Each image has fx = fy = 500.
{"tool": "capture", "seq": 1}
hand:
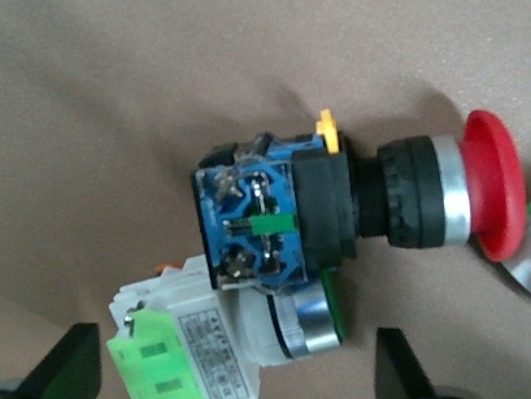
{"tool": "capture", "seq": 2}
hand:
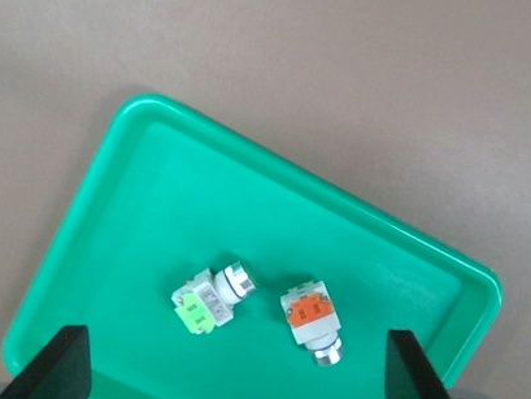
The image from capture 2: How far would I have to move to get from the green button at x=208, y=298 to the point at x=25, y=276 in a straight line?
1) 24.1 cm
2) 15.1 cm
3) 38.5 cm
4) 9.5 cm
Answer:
2)
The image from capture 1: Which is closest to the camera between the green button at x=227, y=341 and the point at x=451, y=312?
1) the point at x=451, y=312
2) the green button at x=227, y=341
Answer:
2)
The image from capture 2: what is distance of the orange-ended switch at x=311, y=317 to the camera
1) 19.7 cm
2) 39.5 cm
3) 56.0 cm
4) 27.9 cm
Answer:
2)
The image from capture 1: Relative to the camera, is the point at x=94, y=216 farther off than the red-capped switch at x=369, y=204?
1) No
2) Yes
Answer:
2)
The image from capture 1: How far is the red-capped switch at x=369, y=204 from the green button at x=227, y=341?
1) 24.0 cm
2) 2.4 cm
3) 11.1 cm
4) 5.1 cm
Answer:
4)
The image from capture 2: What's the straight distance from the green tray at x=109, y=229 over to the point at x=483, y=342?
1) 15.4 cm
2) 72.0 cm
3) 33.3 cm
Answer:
3)
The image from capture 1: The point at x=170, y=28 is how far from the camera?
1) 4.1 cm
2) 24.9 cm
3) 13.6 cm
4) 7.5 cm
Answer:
3)
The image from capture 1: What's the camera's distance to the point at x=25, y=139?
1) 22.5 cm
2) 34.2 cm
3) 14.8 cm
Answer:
3)
